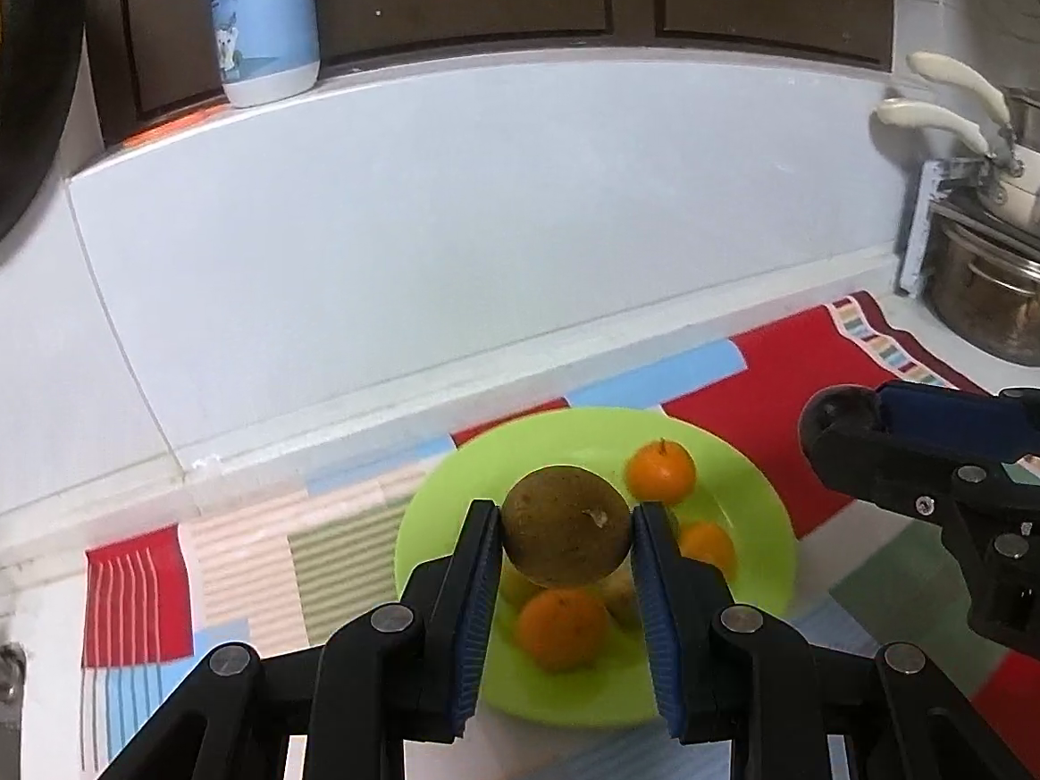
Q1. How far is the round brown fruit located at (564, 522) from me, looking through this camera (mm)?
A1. It's roughly 106mm from the lens.

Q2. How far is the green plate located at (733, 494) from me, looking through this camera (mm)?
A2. It's roughly 309mm from the lens.

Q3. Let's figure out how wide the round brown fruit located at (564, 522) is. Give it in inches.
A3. About 1.0in, judging by the image.

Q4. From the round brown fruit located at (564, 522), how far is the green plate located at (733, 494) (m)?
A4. About 0.229m, straight-line.

